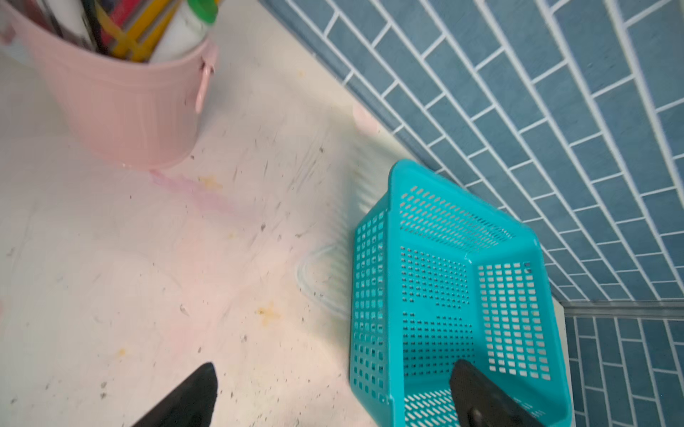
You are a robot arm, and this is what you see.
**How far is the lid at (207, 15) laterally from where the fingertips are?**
About 6.6 centimetres to the left.

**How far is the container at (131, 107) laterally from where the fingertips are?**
About 12.8 centimetres to the left.

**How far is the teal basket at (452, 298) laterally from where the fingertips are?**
About 21.1 centimetres to the right.

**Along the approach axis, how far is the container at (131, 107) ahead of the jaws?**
About 10.6 centimetres.

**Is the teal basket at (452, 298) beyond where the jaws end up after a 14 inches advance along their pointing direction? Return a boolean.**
false

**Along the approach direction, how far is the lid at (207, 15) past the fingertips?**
The lid at (207, 15) is 9.7 centimetres ahead.

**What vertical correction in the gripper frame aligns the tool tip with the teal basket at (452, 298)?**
You'd move 21.0 centimetres down.

